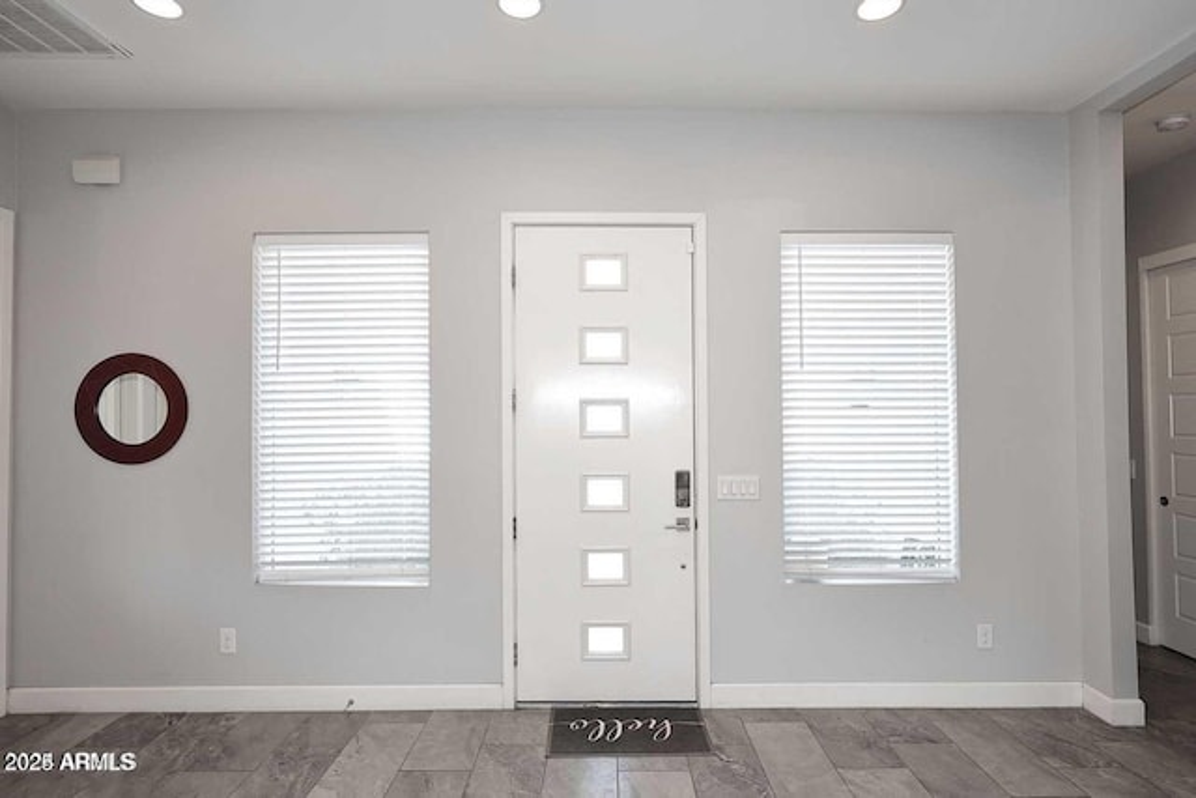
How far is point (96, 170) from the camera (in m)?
3.418
